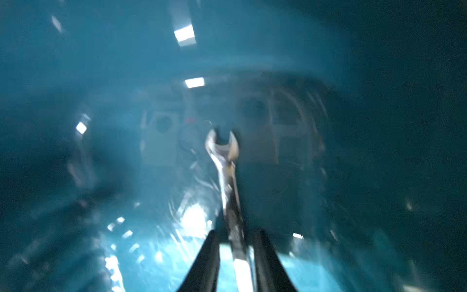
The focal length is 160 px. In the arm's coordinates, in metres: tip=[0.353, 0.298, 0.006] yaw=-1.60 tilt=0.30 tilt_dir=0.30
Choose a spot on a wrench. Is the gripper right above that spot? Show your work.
Wrench: at (222, 153)
Spot straight below the gripper: (234, 238)
Offset right in the image ≈ -0.005 m
Offset up in the image ≈ 0.049 m
Image right, in the arm's axes = (cos(yaw), sin(yaw)) = (cos(-1.60), sin(-1.60)) = (-0.029, -1.000)
Image up, in the arm's axes = (-sin(yaw), cos(yaw)) = (1.000, -0.029)
Move = offset right * image right + offset up * image up = -0.005 * (-0.029, -1.000) + 0.049 * (1.000, -0.029) = (0.049, 0.004) m
Target = tip + move = (0.353, 0.298) + (0.049, 0.004) = (0.402, 0.302) m
Length of the move = sqrt(0.049^2 + 0.004^2) = 0.049 m
Lined up (within 0.02 m)? 0.049 >= 0.02, so no
